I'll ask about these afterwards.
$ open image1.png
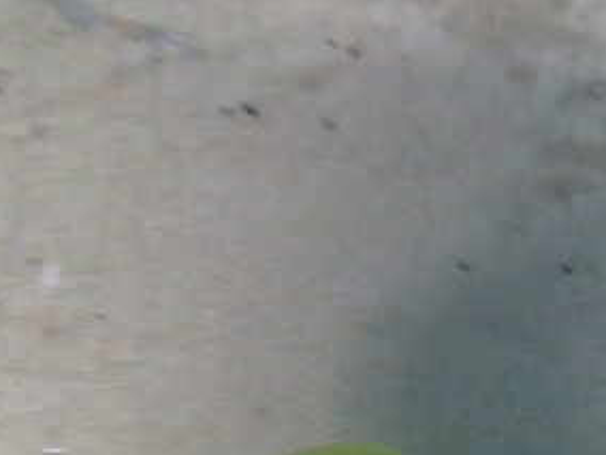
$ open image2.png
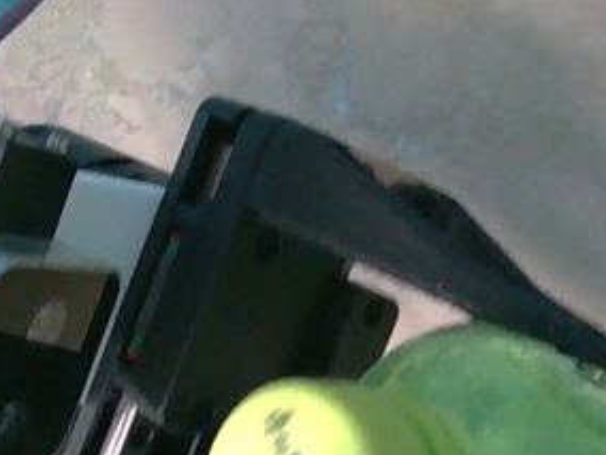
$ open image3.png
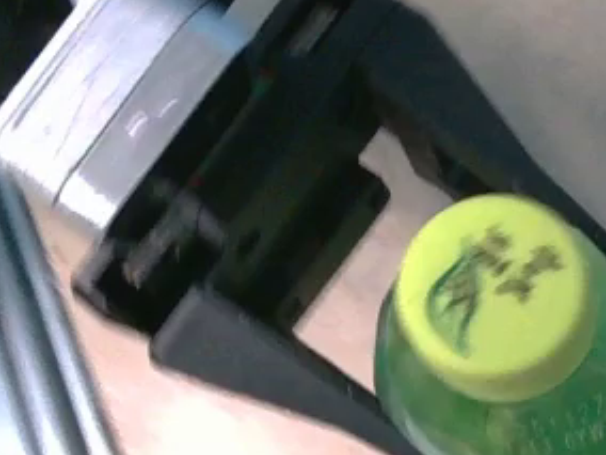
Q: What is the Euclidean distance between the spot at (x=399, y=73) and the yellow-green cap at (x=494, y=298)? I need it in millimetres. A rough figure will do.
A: I'd say 78 millimeters.
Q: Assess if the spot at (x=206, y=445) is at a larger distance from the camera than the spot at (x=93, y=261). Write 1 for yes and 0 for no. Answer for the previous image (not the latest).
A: 1
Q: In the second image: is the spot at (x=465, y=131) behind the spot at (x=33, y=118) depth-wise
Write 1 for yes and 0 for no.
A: 0
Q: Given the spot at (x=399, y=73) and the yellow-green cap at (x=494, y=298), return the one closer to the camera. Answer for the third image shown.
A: The nearer one is the yellow-green cap at (x=494, y=298).
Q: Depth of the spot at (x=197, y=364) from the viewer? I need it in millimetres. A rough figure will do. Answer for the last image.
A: Depth: 183 millimeters.
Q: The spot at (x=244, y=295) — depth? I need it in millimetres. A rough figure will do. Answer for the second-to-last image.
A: It's 183 millimeters away.
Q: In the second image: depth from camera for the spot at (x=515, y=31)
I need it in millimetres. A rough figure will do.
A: It's about 357 millimeters away.
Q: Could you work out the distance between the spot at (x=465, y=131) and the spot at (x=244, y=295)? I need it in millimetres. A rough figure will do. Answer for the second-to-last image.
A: My estimate is 205 millimeters.
